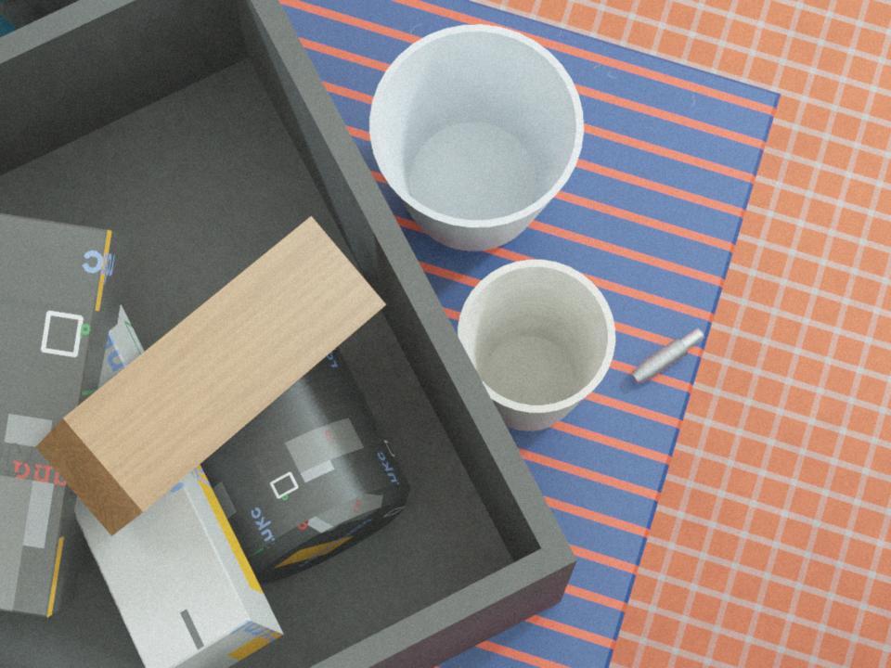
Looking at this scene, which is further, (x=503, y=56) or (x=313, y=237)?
(x=503, y=56)

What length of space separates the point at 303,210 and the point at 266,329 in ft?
0.554

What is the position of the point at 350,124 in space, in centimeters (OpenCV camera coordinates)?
(-4.4, -9.7, 109.3)

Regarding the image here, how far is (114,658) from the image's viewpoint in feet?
3.377

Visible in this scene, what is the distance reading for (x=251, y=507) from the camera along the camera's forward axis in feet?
3.179

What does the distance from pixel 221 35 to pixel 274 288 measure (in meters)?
0.179

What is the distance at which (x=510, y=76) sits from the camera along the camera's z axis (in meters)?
1.046

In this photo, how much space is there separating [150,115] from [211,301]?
0.202 meters

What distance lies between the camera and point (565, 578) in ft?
3.161

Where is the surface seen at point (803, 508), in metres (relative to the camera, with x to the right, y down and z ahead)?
(0.266, 0.130, 1.757)

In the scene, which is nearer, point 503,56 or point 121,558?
point 121,558

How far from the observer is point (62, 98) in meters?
1.037

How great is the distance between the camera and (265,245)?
107.6 cm

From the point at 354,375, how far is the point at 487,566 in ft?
0.344

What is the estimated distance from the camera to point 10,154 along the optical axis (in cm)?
106.6

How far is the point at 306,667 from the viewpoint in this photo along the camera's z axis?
3.375ft

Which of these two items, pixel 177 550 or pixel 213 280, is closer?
pixel 177 550
